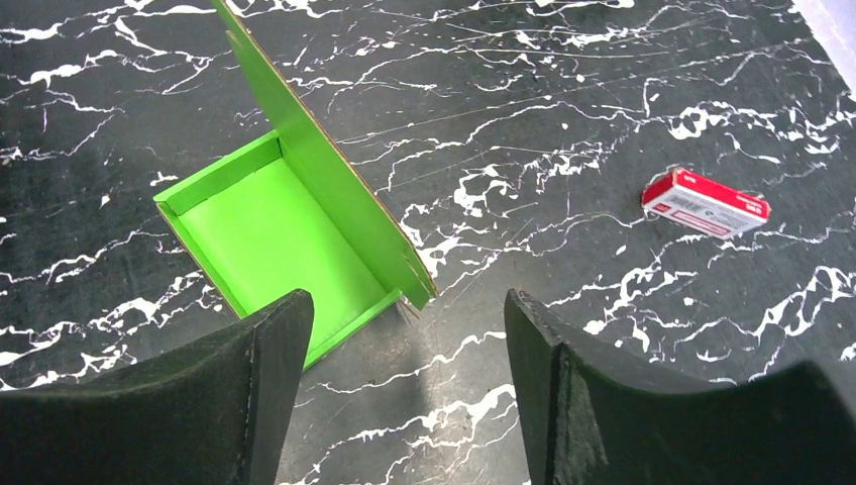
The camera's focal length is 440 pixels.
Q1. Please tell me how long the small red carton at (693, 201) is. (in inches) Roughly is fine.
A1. It comes to about 3 in.

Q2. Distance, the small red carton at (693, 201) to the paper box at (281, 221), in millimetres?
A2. Roughly 276 mm in a straight line.

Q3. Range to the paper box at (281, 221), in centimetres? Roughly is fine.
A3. I'd say 28 cm.

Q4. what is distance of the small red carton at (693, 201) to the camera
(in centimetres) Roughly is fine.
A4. That's 30 cm.

